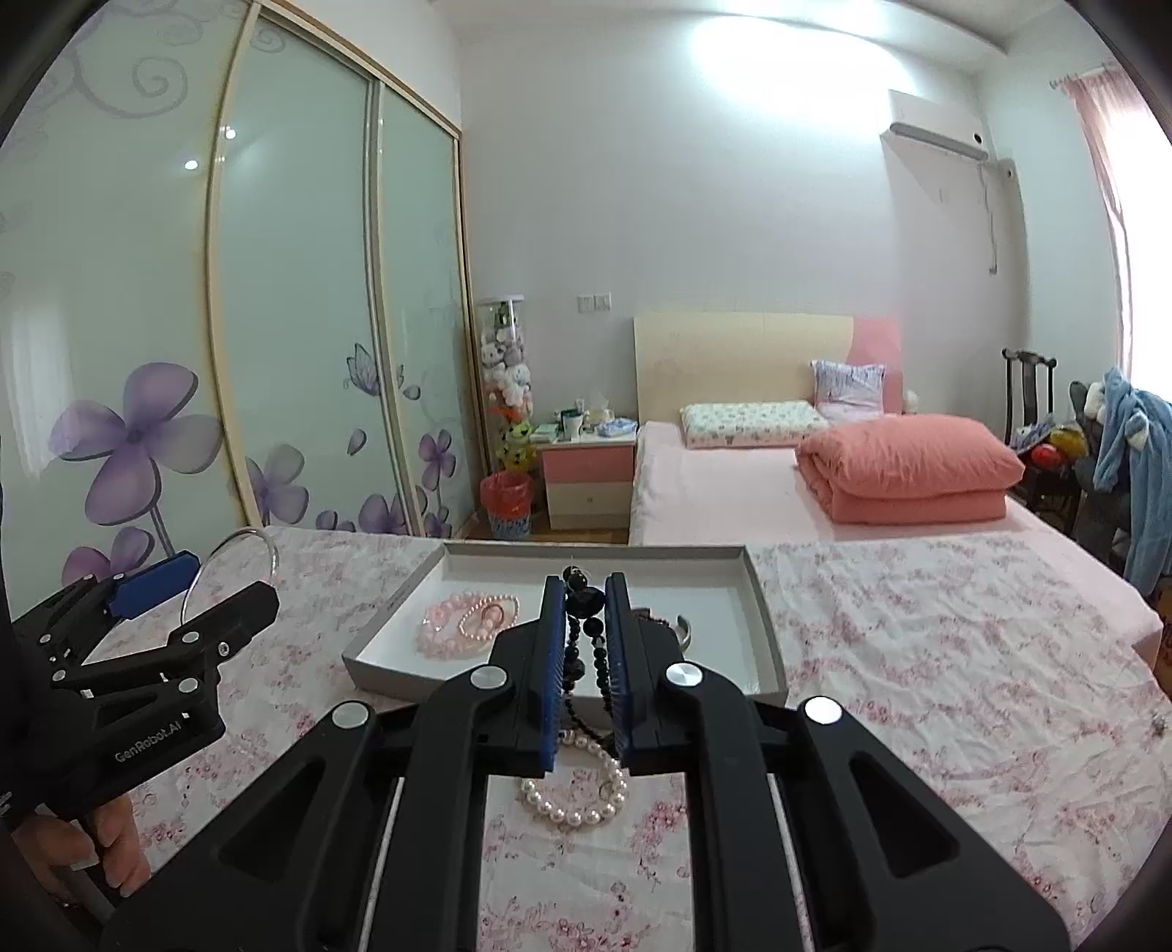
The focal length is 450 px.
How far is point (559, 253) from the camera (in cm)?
215.9
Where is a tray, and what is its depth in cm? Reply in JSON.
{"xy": [710, 586], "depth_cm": 42.0}
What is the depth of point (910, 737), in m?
0.20
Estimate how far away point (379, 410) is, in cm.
156.8
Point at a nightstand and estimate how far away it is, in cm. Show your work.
Position in the image: (587, 474)
Endpoints: (585, 434), (590, 528)
Apparent size = √((590 - 585)² + (528 - 434)²) = 94 px
Physical size ≈ 46.0 cm
Depth = focal length · physical size / apparent size = 450 · 46.0 / 94 = 220.2 cm
